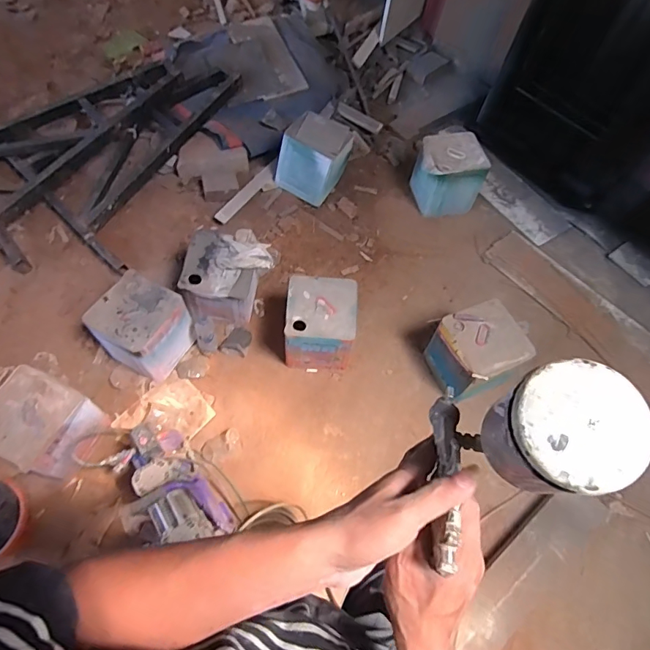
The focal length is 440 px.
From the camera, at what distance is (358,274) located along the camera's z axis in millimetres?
1821

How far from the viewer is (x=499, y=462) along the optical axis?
1.097ft

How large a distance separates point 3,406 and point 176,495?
23.65 inches

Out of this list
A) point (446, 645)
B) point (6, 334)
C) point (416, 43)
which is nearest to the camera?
point (446, 645)

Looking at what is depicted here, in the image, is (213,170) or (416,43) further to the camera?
(416,43)

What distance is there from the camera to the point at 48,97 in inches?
82.30

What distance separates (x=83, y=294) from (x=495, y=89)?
205.6cm

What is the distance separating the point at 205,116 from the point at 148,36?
2.398 feet

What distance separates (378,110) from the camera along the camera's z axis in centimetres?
224.1

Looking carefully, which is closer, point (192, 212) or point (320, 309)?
point (320, 309)

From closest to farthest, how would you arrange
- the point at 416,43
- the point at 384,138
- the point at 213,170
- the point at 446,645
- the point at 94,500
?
the point at 446,645
the point at 94,500
the point at 213,170
the point at 384,138
the point at 416,43

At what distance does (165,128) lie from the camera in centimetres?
197.5

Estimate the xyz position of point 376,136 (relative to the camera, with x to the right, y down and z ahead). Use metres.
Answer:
(0.248, -0.914, 2.147)

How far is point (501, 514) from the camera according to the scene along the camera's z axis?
54.55 inches

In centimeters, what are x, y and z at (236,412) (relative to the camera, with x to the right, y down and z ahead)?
(-30.6, 30.1, 153.8)

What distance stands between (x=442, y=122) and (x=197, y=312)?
5.062 feet

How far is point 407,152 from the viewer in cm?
211.2

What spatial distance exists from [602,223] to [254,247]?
5.145 feet

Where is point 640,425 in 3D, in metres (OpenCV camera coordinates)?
(0.182, 0.058, 0.258)

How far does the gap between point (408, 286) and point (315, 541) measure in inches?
61.22

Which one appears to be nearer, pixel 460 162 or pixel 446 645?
pixel 446 645

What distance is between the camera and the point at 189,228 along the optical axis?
181.4 cm

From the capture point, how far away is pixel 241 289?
149.9 cm
